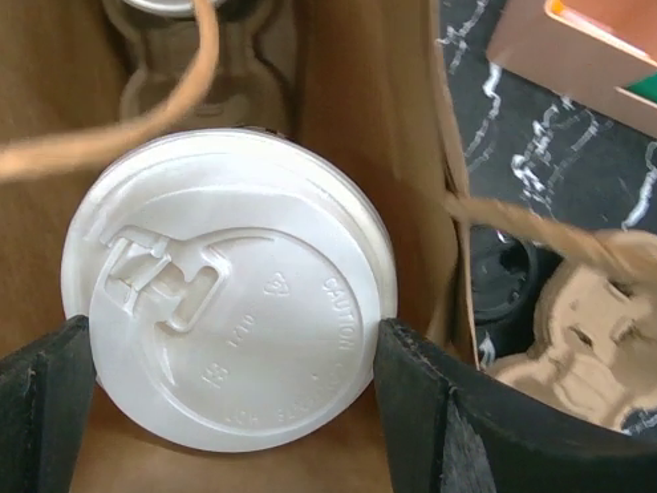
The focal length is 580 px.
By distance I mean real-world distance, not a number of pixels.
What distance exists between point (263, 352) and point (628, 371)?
359 millimetres

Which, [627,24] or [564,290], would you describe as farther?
[627,24]

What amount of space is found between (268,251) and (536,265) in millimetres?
337

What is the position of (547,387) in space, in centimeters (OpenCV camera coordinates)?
(14.3, 9.3, 39.5)

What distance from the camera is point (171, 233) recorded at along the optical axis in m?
0.135

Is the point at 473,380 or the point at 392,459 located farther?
the point at 392,459

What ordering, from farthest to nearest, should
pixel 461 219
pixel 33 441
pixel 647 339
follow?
1. pixel 647 339
2. pixel 461 219
3. pixel 33 441

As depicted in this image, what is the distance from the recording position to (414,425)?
0.113 m

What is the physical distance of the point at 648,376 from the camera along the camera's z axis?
0.409 metres

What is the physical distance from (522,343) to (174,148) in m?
0.379

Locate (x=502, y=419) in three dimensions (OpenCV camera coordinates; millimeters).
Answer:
(24, 24, 83)

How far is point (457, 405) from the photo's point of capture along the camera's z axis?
0.298 feet

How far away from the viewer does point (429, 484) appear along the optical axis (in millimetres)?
104

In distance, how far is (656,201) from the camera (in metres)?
0.469

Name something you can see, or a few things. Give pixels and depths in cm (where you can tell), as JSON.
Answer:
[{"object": "white sip lid", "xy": [231, 285], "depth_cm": 14.0}, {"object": "pulp carrier", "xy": [246, 101]}]

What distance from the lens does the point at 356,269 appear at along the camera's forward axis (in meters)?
0.140

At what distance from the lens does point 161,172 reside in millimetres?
132

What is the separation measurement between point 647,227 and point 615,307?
0.246ft
